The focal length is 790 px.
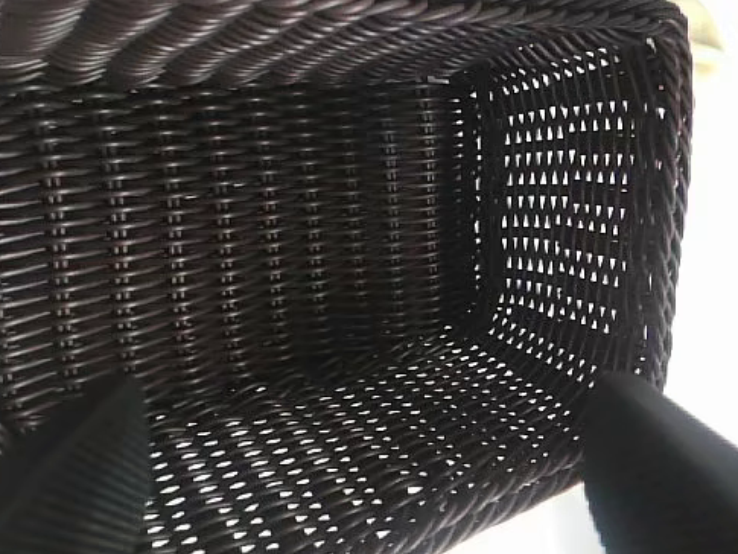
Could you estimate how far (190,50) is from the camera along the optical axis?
0.24 meters

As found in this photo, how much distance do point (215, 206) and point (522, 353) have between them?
0.16 m

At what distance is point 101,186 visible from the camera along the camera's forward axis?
27.6 cm

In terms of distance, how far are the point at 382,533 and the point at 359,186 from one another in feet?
0.48

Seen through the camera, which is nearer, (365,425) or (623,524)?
(623,524)

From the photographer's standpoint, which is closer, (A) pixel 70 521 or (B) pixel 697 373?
(A) pixel 70 521

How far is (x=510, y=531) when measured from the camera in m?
0.46

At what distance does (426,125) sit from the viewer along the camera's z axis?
0.35 m

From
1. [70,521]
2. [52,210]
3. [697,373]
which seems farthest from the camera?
[697,373]

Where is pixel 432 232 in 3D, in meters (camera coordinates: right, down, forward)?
(0.030, -0.021, 0.369)

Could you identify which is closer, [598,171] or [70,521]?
[70,521]

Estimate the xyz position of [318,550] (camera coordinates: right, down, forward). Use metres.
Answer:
(-0.015, 0.082, 0.242)

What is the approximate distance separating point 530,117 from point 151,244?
0.564ft

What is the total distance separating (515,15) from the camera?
0.24m

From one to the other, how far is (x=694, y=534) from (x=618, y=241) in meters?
0.24

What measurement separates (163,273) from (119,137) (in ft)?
0.17

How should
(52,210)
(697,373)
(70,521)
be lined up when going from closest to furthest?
(70,521), (52,210), (697,373)

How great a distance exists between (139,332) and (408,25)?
14.8 cm

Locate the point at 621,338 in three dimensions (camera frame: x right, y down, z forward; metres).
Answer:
(0.106, 0.026, 0.330)

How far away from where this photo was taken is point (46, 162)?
0.26m

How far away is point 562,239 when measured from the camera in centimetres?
34.6

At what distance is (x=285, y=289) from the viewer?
32.5 centimetres

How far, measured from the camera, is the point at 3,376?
26.6 cm
